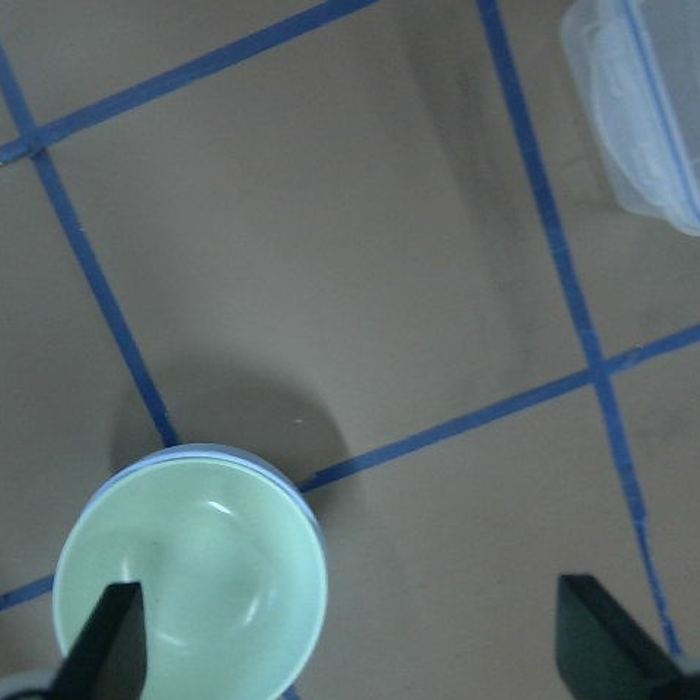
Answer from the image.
Operator: Figure out whether the green bowl at x=193, y=592 lies left or right of the hand.
Robot: left
Operator: If I'm looking through this camera, how far away is the green bowl at x=193, y=592 (cm)? Roughly is fine. Number only.
Robot: 40
